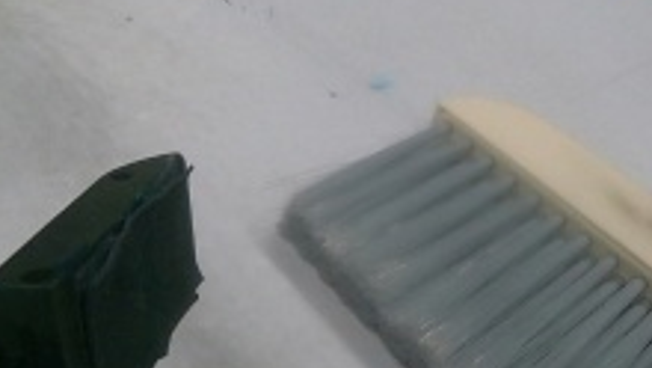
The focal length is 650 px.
Given the surface at (570,22) and the brush at pixel (540,274), return the one farther from the camera.
[A] the brush at pixel (540,274)
[B] the surface at (570,22)
B
At what distance from the camera does the surface at (428,48) appear?
[A] 13.4 centimetres
[B] 61.2 centimetres
[C] 6.3 centimetres
[D] 28.7 centimetres
D
Does the camera see the surface at (460,105) at a greater distance than the surface at (629,247)?
[A] No
[B] Yes
B
Distance of the surface at (300,232) from the lens?
[A] 37.0 centimetres
[B] 8.6 centimetres
[C] 76.7 centimetres
[D] 17.8 centimetres
D
What's the depth of the surface at (644,283) in this frame?
[A] 59.0 centimetres
[B] 17.4 centimetres
[C] 32.1 centimetres
B
Estimate the distance between the camera and the surface at (484,295).
[A] 11.2 centimetres
[B] 16.5 centimetres
B
